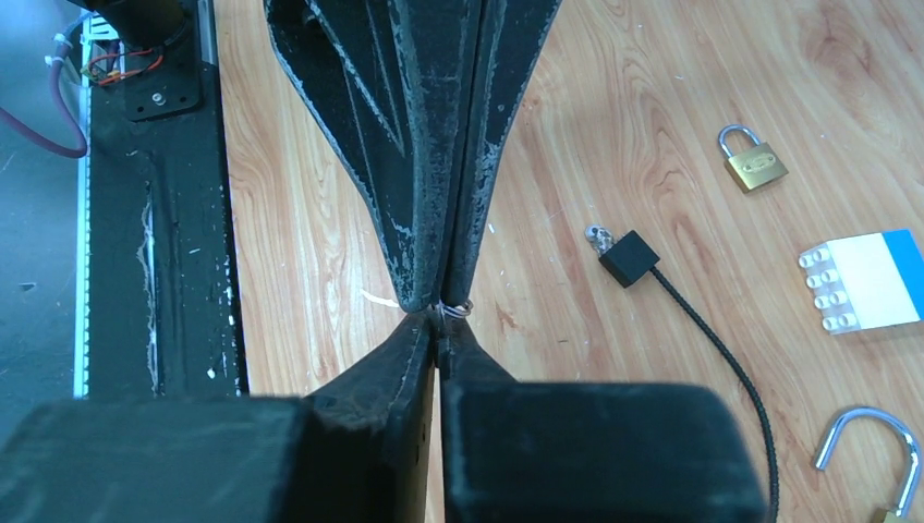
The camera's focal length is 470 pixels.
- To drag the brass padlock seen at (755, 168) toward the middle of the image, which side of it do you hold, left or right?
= left
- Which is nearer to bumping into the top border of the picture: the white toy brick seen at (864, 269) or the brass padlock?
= the brass padlock
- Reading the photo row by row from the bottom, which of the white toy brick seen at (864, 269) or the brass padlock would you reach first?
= the white toy brick
